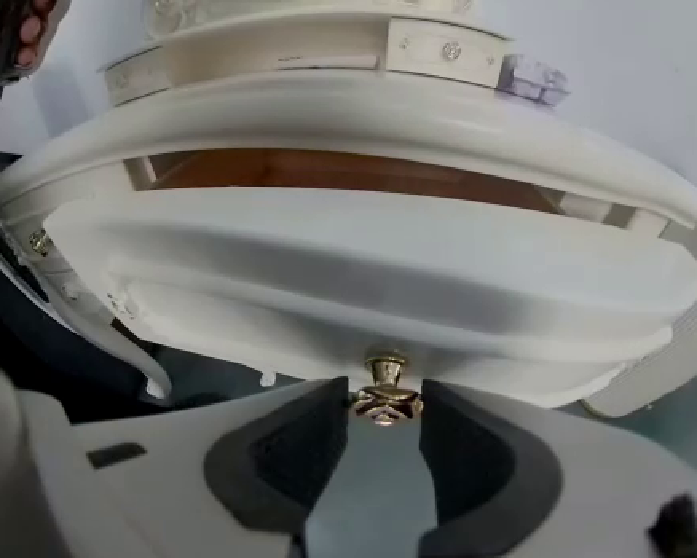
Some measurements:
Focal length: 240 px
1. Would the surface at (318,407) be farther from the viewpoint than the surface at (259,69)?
Nope
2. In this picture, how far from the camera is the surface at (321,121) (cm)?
9.3 centimeters
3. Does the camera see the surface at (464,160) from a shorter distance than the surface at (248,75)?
Yep
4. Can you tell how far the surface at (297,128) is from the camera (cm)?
9.7 centimeters
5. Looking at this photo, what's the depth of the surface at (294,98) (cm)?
8.9 centimeters
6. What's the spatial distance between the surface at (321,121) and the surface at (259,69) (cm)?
42.1 centimeters
